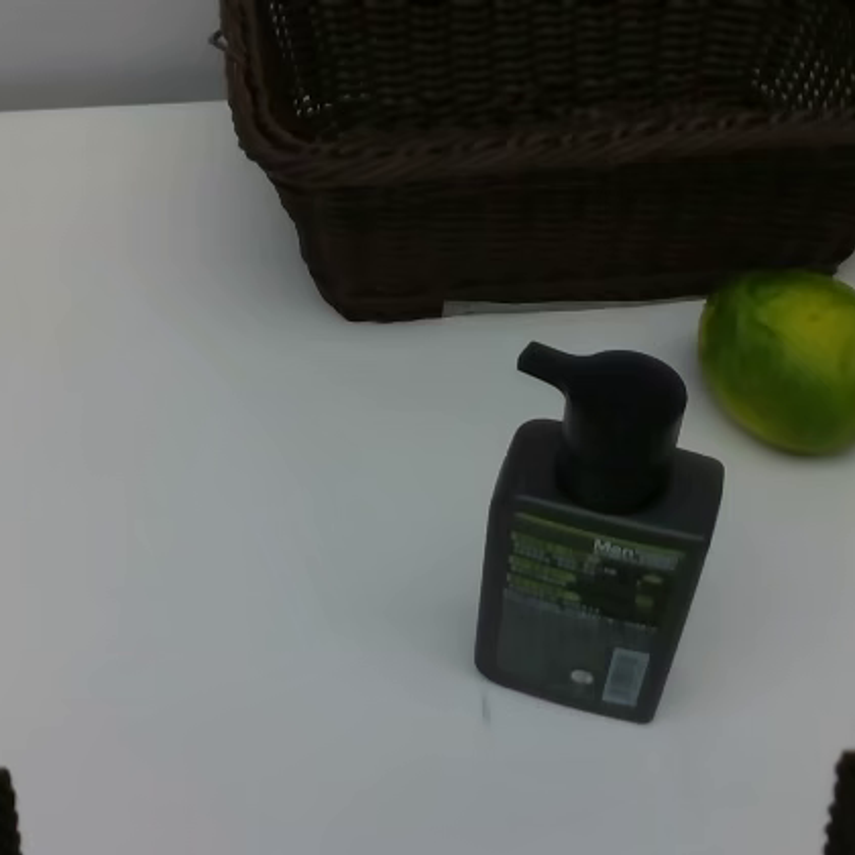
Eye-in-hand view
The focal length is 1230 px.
Seen from the wrist camera, if the dark bottle near (605, 509) were carried over to a box held by the gripper, which way would the dark bottle near (605, 509) move, left or right? left
The dark bottle near (605, 509) is not as close as the green citrus near (799, 355) to which side edge of the photo, left or right? right
If detections are sorted by top-left-origin y in ascending order, which comes first, the dark bottle near (605, 509) or the green citrus near (799, 355)? the green citrus
If a horizontal line sweeps down the photo from its top edge, which would it touch first, the green citrus near (799, 355) or the dark bottle near (605, 509)? the green citrus
